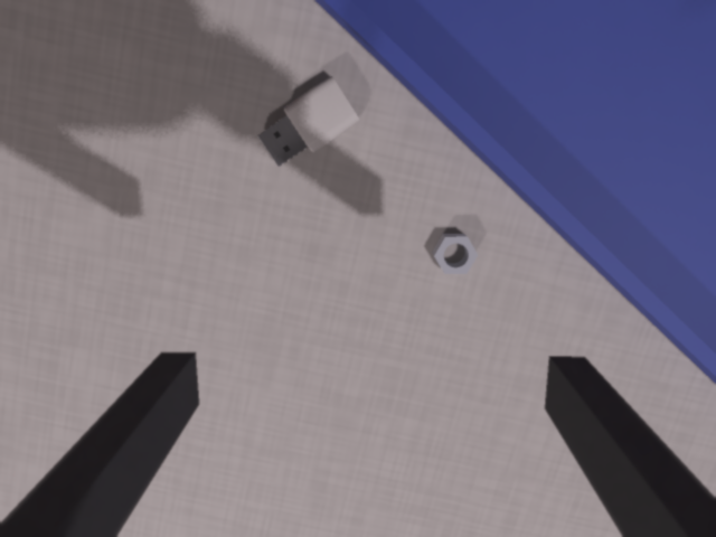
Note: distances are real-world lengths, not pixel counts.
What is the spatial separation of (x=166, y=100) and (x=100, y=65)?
0.023 meters

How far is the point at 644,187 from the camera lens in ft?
0.625

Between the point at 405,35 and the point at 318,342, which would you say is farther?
the point at 318,342

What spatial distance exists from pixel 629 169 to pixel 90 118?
18.0 cm

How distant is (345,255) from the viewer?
0.199 meters

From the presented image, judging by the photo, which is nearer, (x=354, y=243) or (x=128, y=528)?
(x=354, y=243)

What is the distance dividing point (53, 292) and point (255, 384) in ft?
0.259

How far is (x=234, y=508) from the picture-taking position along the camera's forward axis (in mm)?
221

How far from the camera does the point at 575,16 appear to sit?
7.04 inches

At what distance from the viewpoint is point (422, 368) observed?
0.208m

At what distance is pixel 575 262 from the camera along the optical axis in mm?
199

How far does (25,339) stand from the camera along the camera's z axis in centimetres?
20.6

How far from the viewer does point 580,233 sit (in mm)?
181

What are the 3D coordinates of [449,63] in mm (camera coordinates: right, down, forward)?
(29, -66, 182)

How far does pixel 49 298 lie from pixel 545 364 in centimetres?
18.0

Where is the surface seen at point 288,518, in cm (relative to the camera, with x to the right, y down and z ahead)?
(-2.7, 9.8, 22.2)
